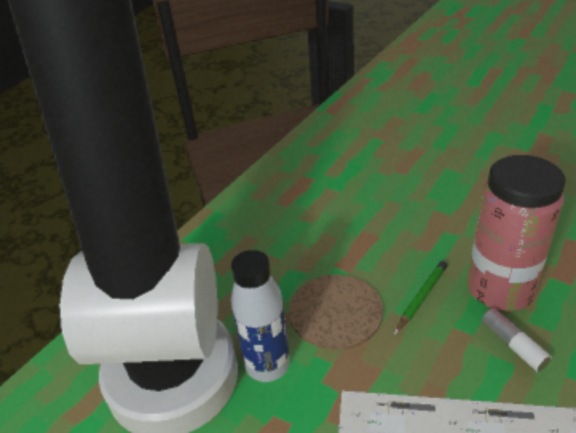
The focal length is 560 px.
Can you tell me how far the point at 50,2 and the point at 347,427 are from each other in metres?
0.38

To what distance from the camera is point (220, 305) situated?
576 millimetres

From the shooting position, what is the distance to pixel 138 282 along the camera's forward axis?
1.299 feet

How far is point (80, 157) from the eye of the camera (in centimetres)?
35.0

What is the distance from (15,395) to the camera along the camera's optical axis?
20.22 inches

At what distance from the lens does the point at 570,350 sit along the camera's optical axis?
1.644 feet

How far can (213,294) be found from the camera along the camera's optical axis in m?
0.47

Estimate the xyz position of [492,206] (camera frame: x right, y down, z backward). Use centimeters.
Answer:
(17.5, -0.8, -47.5)

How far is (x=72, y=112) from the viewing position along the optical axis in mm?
336

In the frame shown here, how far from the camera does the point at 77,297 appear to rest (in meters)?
0.40

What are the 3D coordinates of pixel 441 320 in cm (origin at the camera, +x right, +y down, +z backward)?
(14.8, 10.1, -53.9)

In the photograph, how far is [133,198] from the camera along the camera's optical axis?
0.37 m

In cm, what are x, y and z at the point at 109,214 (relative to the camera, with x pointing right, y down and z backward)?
(-11.8, -0.1, -36.8)
